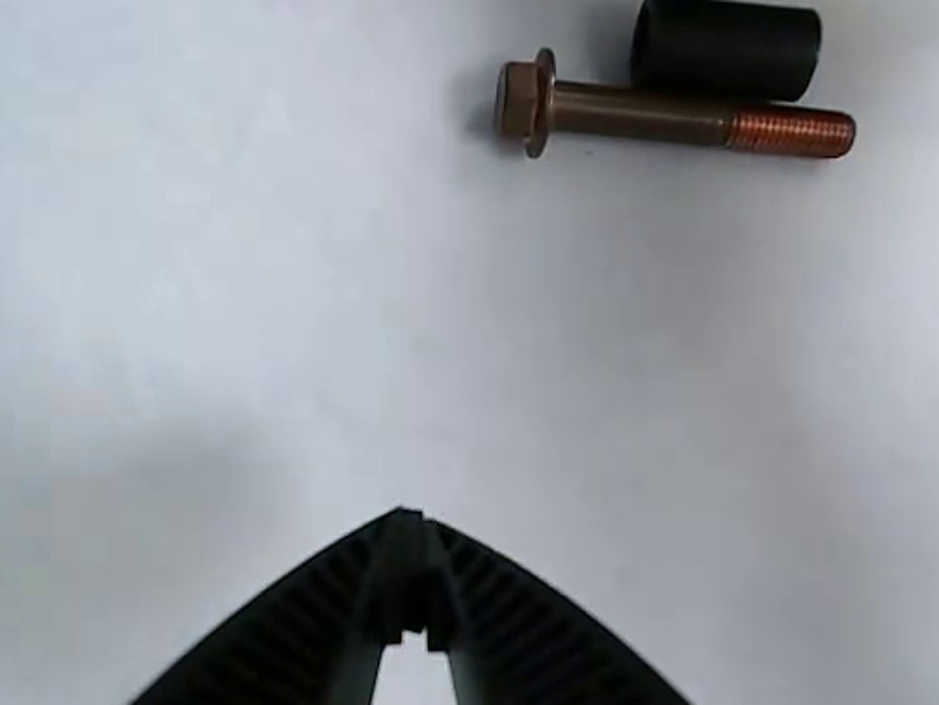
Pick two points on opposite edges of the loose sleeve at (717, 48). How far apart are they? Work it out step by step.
Real size ≈ 3.6 cm
Opposite edges: (633, 40), (817, 58)
Apparent size = √((817 - 633)² + (58 - 40)²) = 185 px
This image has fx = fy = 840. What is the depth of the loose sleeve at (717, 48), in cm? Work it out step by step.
Distance = focal length · real size / apparent size = 840 · 3.6 / 185 = 16.3 cm
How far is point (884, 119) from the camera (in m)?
0.182
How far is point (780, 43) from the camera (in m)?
0.165
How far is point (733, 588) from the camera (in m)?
0.173
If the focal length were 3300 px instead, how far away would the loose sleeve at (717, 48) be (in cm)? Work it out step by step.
Distance = focal length · real size / apparent size = 3300 · 3.6 / 185 = 64.2 cm
